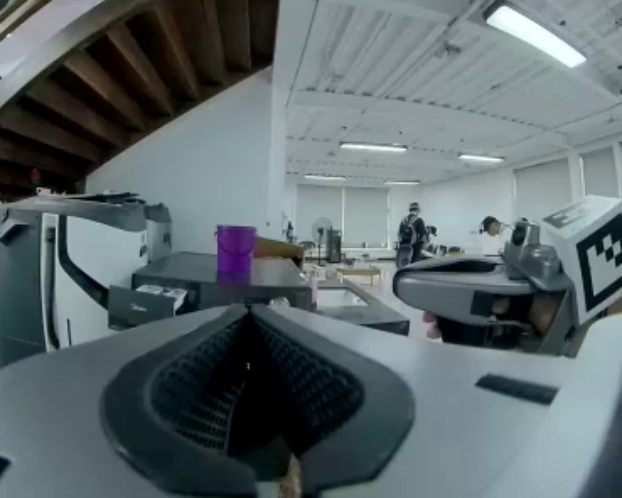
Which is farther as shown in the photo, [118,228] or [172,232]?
[172,232]

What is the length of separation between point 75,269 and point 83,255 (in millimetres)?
66

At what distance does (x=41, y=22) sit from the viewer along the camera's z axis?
1.566 ft

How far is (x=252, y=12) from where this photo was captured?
4.133 ft

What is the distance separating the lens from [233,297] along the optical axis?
2.577 ft

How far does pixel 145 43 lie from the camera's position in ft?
3.119

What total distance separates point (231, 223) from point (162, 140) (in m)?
0.974

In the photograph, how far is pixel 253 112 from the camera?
201.3 cm

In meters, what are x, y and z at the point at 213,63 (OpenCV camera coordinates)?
(-0.689, -1.389, 1.473)

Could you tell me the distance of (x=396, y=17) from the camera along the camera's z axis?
1.465m

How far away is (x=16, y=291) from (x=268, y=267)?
110.2 cm

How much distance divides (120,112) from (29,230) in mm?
1156

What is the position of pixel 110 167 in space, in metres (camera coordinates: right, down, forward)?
(-1.763, -0.643, 1.715)

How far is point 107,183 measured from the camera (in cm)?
173.2

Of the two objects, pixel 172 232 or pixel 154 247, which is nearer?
pixel 154 247

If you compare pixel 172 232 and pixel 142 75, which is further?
pixel 172 232

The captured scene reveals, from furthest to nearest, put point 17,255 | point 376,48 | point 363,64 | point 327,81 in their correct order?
point 327,81
point 363,64
point 376,48
point 17,255

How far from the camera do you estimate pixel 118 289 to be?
0.581 meters

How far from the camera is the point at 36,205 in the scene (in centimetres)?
65.2

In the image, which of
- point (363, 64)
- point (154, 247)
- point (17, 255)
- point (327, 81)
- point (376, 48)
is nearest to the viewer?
point (17, 255)

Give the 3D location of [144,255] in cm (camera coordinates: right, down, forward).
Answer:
(-79.6, 7.1, 108.4)

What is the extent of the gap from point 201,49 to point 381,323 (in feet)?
6.619

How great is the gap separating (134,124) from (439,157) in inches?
191.18
